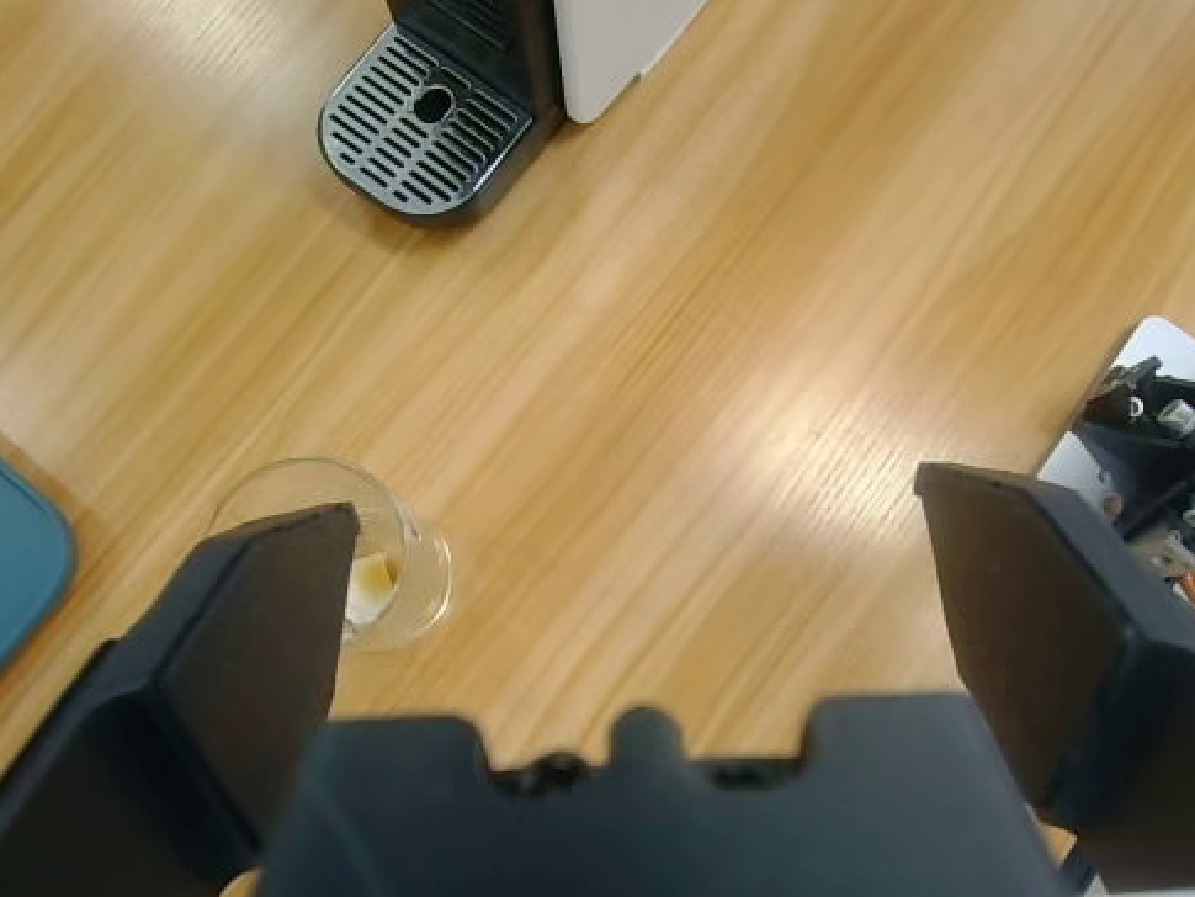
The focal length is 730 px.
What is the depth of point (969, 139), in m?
0.36
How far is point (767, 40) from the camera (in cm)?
36.9
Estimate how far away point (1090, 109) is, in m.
0.37
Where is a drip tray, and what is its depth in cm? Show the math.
Location: (417, 134)
Edge pixels: (342, 83), (488, 180)
Size in pixels = √((488 - 342)² + (180 - 83)²) = 175 px
Real size ≈ 8.3 cm
Depth = focal length · real size / size in pixels = 730 · 8.3 / 175 = 34.6 cm
